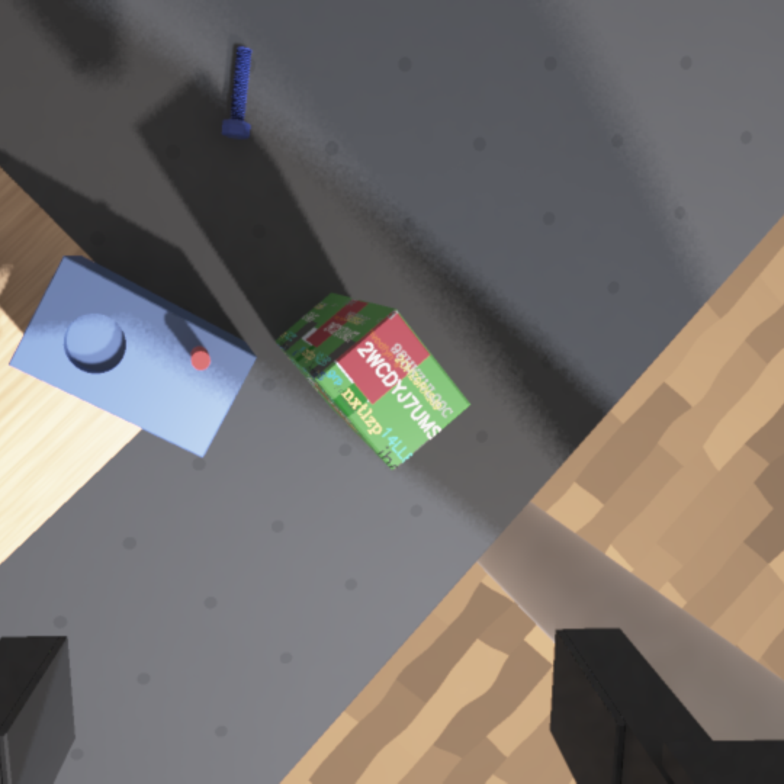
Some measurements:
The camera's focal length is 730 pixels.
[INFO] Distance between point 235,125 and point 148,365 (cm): 10.1
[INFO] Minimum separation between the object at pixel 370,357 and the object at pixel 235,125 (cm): 7.0
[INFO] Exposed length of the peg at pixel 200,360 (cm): 1.5
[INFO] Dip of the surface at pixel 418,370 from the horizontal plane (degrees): 0
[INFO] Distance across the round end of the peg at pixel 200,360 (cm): 0.6
